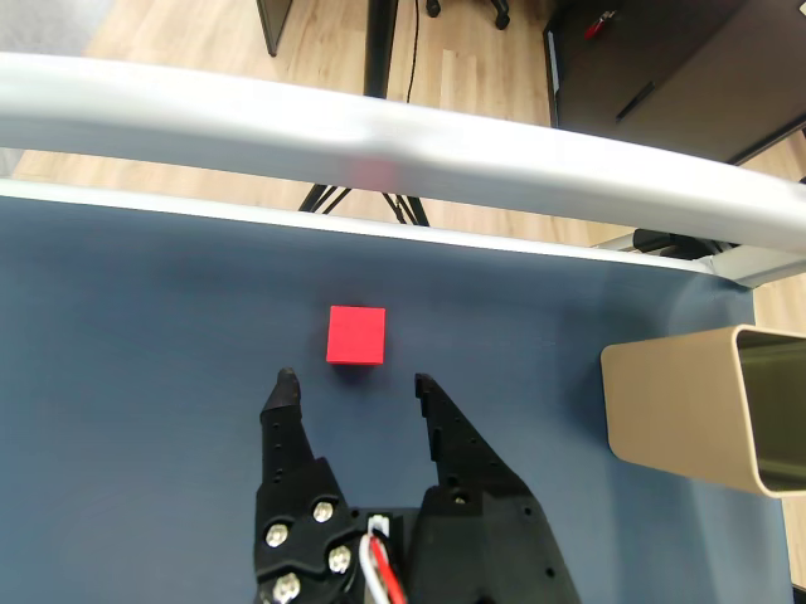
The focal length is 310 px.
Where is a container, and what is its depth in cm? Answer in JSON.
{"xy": [707, 409], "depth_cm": 14.9}
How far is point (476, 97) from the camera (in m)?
1.354
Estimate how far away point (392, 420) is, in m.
0.197
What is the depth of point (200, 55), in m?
1.202
